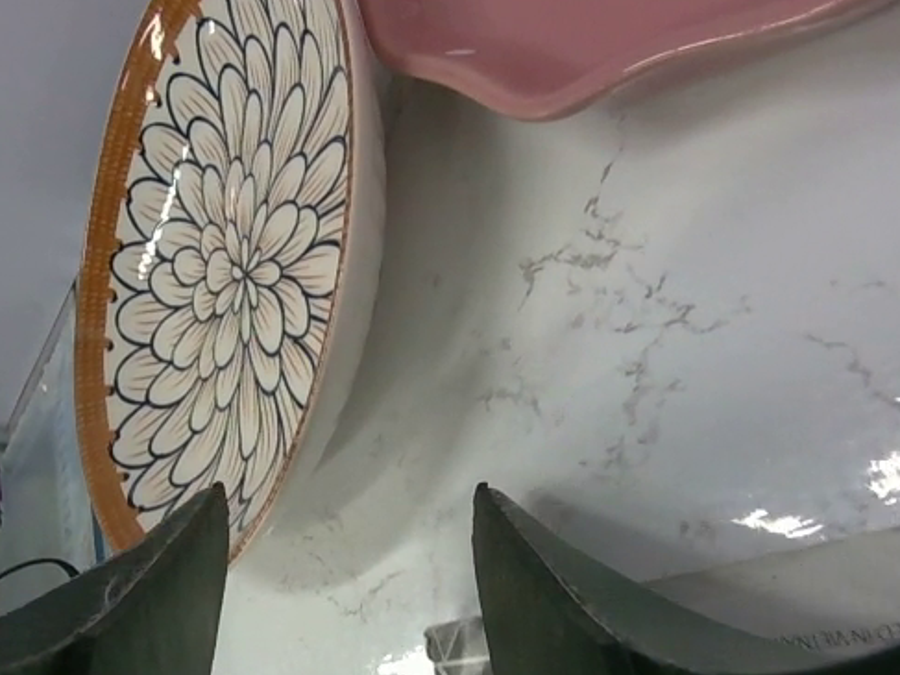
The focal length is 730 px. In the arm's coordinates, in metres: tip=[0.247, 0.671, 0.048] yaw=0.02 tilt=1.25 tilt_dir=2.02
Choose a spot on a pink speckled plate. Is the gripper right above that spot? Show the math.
Pink speckled plate: at (535, 36)
Going straight down, the gripper lands at: (458, 506)
Gap right in the image: about 0.040 m
Gap up in the image: about 0.091 m
Image right, in the arm's axes = (cos(yaw), sin(yaw)) = (cos(0.02), sin(0.02)) = (1.000, 0.020)
Image up, in the arm's axes = (-sin(yaw), cos(yaw)) = (-0.020, 1.000)
Move = gap right * image right + gap up * image up = 0.040 * (1.000, 0.020) + 0.091 * (-0.020, 1.000) = (0.038, 0.092) m
Goal = tip + move = (0.247, 0.671) + (0.038, 0.092) = (0.285, 0.763) m
Distance to move = sqrt(0.038^2 + 0.092^2) = 0.100 m
Lined up (within 0.02 m)? 0.100 >= 0.02, so no
